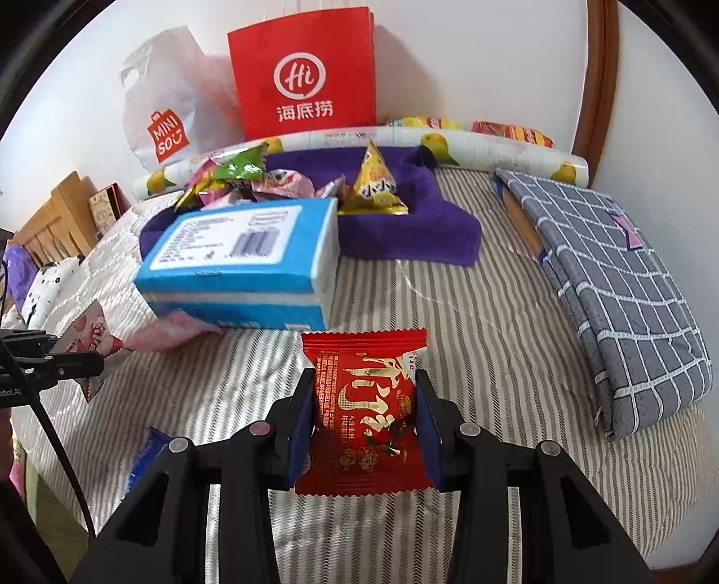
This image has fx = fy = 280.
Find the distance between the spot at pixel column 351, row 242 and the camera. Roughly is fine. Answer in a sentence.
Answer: The spot at pixel column 351, row 242 appears at a camera distance of 24 cm.
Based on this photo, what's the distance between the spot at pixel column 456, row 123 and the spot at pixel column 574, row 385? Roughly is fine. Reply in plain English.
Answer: Straight-line distance, the spot at pixel column 456, row 123 to the spot at pixel column 574, row 385: 48 cm.
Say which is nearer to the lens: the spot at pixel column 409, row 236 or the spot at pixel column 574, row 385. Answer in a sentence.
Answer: Between the spot at pixel column 574, row 385 and the spot at pixel column 409, row 236, the nearer to the camera turns out to be the spot at pixel column 574, row 385.
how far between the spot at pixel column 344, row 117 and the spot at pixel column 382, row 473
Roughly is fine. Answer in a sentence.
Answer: Between the spot at pixel column 344, row 117 and the spot at pixel column 382, row 473, the distance is 47 cm.
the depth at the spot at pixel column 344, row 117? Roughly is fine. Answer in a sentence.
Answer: Along the camera's viewing axis, the spot at pixel column 344, row 117 is 37 cm out.
